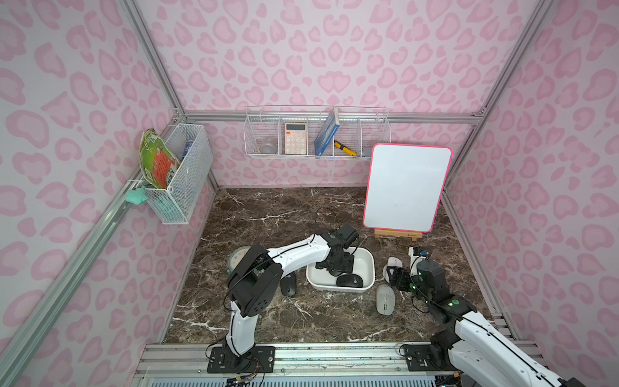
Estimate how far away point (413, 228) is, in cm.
99.0
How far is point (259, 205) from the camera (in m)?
1.163
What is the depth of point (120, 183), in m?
0.690
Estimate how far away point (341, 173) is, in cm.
121.6
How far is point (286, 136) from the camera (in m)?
0.967
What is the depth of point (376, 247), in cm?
101.2
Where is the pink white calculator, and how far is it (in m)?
(295, 141), 0.968 m
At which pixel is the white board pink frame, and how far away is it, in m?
(405, 186), 0.924 m
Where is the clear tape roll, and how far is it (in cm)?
(266, 148), 99.2 cm
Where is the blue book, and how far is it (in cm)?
(325, 137), 91.4 cm
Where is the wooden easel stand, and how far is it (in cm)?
(378, 232), 101.5 cm
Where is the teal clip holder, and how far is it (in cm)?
(140, 197), 63.8 cm
